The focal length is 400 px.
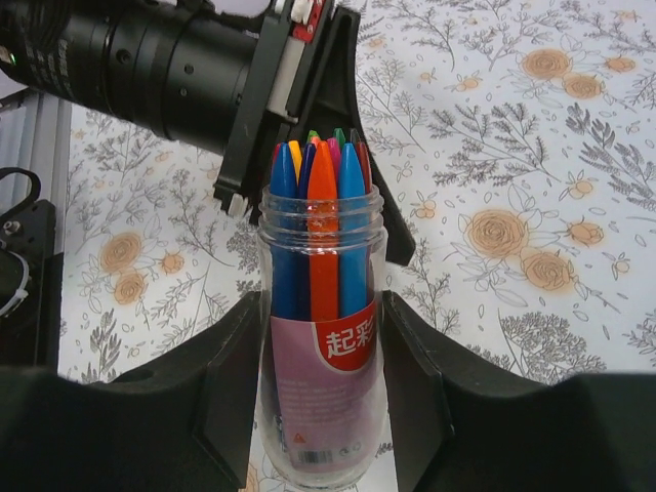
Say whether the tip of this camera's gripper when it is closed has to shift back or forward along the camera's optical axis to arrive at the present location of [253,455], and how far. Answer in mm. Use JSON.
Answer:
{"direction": "forward", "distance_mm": 91}

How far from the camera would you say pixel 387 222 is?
0.20 meters

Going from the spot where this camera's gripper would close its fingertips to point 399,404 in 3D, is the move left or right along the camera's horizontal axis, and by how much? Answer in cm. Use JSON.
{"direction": "right", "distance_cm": 2.1}

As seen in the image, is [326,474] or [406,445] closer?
[406,445]

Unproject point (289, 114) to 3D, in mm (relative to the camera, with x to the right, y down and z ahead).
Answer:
(-16, -55, 163)

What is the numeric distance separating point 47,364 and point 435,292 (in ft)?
0.96

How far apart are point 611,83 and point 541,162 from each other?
10.1cm

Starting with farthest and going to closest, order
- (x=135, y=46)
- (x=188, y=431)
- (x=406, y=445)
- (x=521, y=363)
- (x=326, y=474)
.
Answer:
(x=521, y=363)
(x=135, y=46)
(x=326, y=474)
(x=406, y=445)
(x=188, y=431)

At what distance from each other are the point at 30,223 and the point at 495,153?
420 millimetres

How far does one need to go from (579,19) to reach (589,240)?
0.24 metres

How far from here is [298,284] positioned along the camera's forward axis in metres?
0.12

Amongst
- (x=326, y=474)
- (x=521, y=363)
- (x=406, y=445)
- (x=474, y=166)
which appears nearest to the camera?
(x=406, y=445)

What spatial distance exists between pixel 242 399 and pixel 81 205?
36.7 centimetres

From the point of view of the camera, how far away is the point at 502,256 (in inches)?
10.59

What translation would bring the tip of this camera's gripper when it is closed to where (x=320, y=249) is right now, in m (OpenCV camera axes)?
(-0.001, -0.019, -0.033)

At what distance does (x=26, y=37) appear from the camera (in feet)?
0.52

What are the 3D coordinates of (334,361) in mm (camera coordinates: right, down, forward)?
(2, 34, 123)

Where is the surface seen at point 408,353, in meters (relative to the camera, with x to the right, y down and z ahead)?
(0.019, 0.024, 0.095)

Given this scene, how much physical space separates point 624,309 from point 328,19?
0.23 m

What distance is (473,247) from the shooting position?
27.7 cm

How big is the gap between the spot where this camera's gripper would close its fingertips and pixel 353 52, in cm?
10.2

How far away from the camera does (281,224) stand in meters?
0.12

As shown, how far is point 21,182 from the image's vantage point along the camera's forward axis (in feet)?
1.39

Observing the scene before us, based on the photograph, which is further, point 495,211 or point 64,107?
point 64,107

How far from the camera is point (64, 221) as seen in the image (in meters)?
0.38

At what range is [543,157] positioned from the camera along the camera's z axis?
301mm
